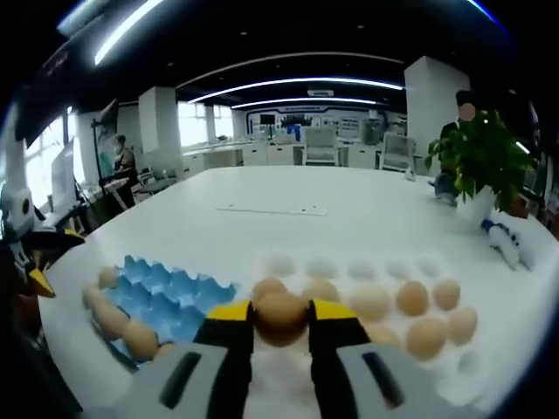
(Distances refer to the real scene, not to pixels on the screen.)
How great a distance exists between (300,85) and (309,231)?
20.969 ft

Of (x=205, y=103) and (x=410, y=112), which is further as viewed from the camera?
(x=205, y=103)

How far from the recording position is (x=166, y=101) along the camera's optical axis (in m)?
3.04

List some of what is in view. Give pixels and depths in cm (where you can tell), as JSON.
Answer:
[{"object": "white tray", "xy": [465, 370]}, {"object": "blue egg tray", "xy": [175, 292], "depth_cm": 18.9}]

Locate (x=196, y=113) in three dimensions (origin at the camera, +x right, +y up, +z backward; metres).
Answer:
(-2.825, 3.354, -4.865)

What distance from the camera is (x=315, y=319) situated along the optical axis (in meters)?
0.08

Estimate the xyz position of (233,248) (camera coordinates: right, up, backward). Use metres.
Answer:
(-0.088, -0.059, -0.320)

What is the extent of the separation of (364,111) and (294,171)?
642.1 cm

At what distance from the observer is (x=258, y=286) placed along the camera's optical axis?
17.7 cm

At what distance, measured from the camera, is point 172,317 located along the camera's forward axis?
0.527 ft

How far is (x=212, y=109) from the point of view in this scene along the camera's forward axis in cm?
524.9

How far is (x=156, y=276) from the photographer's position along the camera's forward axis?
21.4 centimetres

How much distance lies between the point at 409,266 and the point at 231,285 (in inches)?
9.18

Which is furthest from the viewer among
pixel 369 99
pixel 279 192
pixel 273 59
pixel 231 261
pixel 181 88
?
pixel 369 99

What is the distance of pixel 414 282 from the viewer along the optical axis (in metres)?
0.15

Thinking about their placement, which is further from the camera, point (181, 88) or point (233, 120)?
point (233, 120)

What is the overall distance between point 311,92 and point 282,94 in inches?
39.85

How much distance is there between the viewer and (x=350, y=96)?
5068 mm
